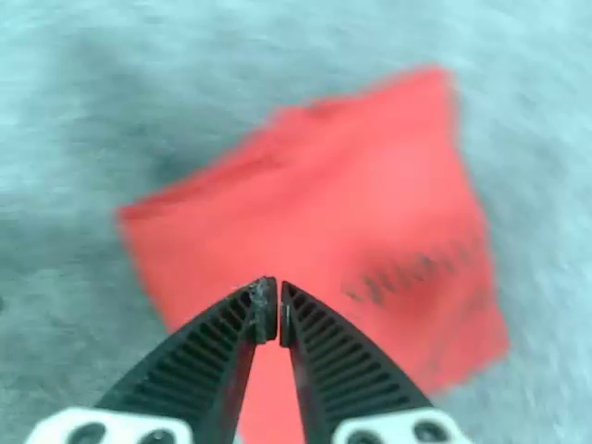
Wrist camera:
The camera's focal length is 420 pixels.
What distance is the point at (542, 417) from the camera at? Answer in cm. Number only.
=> 25.8
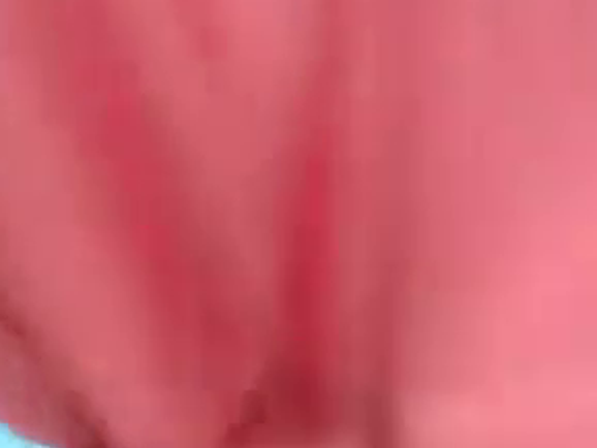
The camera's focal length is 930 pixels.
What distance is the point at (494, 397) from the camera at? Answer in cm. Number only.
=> 11.5
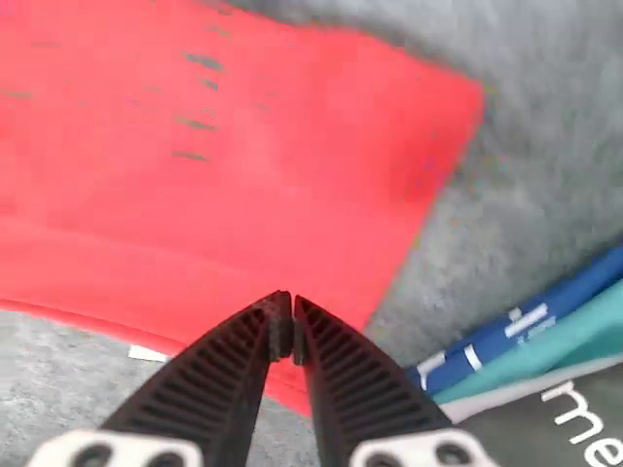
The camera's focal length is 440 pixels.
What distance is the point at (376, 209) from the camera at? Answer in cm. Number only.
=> 17.7
